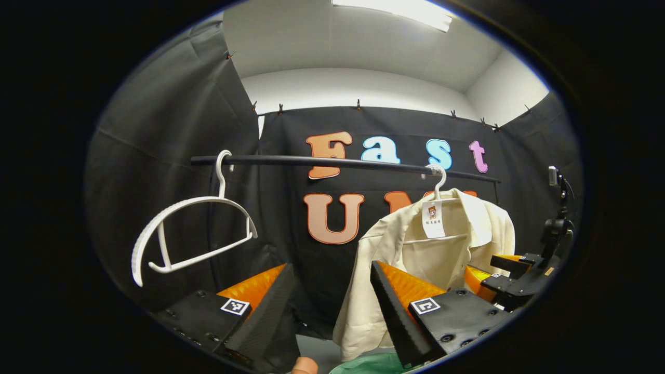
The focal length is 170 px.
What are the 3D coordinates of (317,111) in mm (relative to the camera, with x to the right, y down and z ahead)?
(-107, -621, 1041)

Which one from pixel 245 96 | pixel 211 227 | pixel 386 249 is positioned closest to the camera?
pixel 211 227

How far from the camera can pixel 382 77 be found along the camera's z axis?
142.1cm

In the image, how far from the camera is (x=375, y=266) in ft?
0.419

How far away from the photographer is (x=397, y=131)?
92.4 centimetres

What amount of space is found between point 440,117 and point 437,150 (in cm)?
34.1

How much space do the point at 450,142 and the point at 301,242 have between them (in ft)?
3.916

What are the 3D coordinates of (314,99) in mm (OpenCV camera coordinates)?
(-172, -957, 1337)

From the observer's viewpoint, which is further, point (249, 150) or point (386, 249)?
point (249, 150)

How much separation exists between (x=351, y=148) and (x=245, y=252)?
34.54 inches

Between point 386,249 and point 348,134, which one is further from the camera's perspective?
point 348,134

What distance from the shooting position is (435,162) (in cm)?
84.2

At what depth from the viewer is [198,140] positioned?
441 millimetres

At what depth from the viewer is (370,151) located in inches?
36.26

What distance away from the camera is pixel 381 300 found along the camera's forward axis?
0.090 metres

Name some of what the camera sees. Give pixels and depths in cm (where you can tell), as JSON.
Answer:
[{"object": "cream-coloured collared shirt", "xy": [415, 254], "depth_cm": 32.6}, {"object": "white paper tag", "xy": [433, 218], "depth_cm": 29.9}, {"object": "bare white plastic hanger", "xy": [193, 228]}, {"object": "black horizontal rail", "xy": [337, 163], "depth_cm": 28.7}]

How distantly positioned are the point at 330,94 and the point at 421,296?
171.2 cm

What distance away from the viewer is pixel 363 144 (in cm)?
93.9
